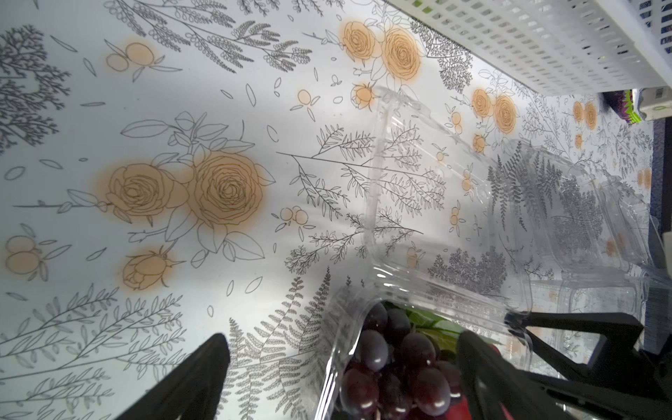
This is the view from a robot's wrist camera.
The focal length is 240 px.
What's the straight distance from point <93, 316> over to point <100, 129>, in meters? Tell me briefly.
distance from point <93, 316> to point <100, 129> is roughly 0.086 meters

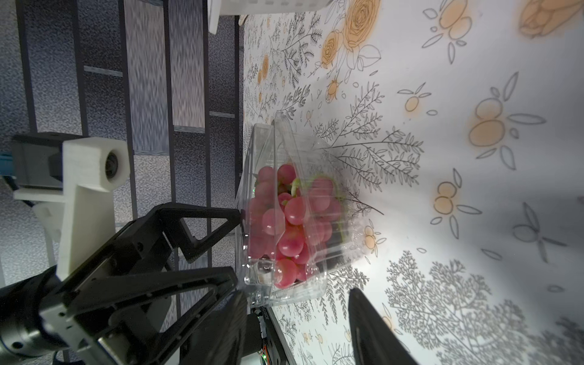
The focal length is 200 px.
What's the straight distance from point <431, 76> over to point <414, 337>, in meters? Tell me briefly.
distance from point <431, 76> to point <414, 337> is roughly 0.144 meters

